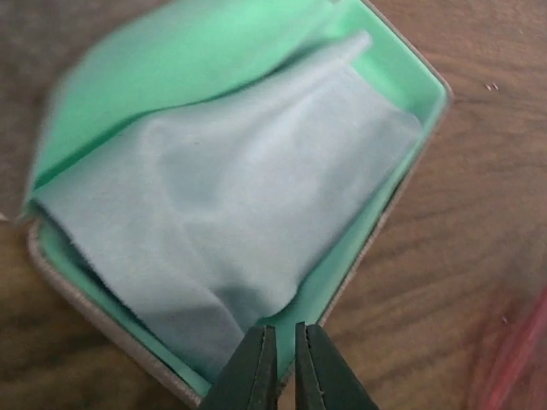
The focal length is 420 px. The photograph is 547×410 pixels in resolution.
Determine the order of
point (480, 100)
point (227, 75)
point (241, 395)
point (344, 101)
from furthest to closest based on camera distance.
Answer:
point (480, 100)
point (344, 101)
point (227, 75)
point (241, 395)

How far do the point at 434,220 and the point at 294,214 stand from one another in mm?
71

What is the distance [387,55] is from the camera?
179 mm

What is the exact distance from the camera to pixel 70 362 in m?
0.10

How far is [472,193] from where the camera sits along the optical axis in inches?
7.35

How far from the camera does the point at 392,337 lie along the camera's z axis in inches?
5.42

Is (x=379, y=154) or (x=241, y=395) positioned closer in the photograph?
(x=241, y=395)

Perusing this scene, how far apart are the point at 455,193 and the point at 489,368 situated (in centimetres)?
7.2

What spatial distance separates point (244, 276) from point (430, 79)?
130 millimetres

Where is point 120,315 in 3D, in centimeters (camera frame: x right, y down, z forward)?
(-3.6, 2.6, 10.0)

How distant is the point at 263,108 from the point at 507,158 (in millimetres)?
145

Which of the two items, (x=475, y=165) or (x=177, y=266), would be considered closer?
(x=177, y=266)

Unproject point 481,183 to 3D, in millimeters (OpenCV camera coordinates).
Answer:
(98, -10, 193)

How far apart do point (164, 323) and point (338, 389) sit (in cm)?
5.1

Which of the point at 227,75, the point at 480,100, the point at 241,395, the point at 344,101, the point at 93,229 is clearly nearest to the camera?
the point at 241,395

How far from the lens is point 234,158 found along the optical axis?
12.6cm

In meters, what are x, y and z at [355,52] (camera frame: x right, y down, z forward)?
(0.034, -0.063, 0.169)

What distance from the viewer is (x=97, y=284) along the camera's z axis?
10.2 cm

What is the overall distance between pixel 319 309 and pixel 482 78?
18.8 centimetres

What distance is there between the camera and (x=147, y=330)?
0.328ft

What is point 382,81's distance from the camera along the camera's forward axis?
0.18 meters

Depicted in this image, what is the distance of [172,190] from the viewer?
112 mm

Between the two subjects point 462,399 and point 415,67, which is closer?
point 462,399
